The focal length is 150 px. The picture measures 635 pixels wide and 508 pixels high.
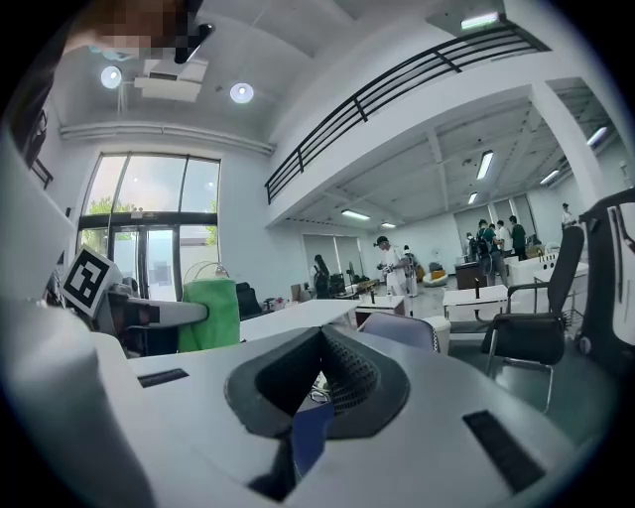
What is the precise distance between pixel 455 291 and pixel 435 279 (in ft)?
12.260

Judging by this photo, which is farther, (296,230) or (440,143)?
(296,230)

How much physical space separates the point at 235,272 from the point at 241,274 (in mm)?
148

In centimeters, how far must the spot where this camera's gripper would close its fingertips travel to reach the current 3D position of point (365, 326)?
59.5

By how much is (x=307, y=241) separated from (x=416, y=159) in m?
3.646

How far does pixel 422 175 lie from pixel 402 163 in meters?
0.792

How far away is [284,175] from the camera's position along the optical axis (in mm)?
3373

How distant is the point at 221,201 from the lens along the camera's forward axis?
3214 millimetres

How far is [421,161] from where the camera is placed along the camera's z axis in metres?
2.168

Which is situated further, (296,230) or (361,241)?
(361,241)

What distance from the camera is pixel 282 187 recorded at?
3406 millimetres

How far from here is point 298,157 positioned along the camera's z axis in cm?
285.9

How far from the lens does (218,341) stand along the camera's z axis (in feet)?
0.578

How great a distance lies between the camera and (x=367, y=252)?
6621 mm

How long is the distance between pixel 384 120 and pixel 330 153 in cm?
90.9

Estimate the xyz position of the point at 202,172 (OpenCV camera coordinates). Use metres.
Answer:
(-3.131, -2.203, 3.149)

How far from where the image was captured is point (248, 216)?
11.859ft

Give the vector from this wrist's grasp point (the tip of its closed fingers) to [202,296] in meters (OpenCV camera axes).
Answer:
(-0.156, 0.006, 0.069)

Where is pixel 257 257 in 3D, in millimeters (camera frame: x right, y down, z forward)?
(-1565, 90, 3640)

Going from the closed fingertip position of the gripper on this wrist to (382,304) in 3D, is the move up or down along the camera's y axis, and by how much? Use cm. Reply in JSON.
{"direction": "down", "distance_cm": 56.8}

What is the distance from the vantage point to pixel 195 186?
3022 millimetres

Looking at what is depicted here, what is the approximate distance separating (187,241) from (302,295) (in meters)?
3.217

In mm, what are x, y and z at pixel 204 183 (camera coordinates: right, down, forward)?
(-3009, -1867, 3176)

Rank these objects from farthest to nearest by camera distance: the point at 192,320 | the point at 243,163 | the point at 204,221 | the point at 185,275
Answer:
the point at 243,163, the point at 204,221, the point at 185,275, the point at 192,320

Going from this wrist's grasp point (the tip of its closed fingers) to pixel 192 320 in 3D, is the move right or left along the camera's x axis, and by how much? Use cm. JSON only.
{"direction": "left", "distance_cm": 15.4}

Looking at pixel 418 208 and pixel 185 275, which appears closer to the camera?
pixel 185 275

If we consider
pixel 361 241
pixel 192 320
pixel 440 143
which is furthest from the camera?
pixel 361 241
